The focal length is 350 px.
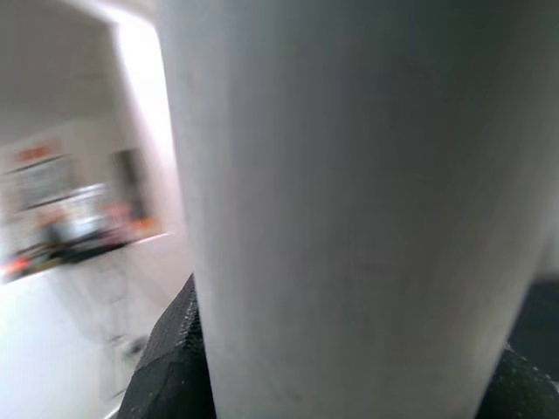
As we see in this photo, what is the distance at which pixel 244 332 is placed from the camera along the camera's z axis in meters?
0.062

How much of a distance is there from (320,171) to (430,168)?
0.014 m

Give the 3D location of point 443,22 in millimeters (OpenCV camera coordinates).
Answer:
(18, -20, 39)

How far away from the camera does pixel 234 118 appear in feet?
0.164

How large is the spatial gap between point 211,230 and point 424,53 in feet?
0.134

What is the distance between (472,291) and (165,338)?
0.055 m

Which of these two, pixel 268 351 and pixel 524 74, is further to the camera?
pixel 268 351

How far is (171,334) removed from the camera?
0.224 ft

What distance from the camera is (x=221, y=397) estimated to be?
2.65 inches

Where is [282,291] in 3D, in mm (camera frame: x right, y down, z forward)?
(0, 14, 56)

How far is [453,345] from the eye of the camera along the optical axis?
2.29 inches

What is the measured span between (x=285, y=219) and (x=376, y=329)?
0.023m

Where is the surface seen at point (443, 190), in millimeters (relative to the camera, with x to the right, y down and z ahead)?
(22, -2, 46)

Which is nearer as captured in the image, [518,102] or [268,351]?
[518,102]

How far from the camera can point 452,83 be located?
0.134ft

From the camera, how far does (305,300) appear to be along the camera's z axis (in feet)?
0.182

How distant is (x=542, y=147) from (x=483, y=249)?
0.051 ft

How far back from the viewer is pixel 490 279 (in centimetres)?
5.4

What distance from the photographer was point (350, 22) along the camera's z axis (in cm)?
4.1
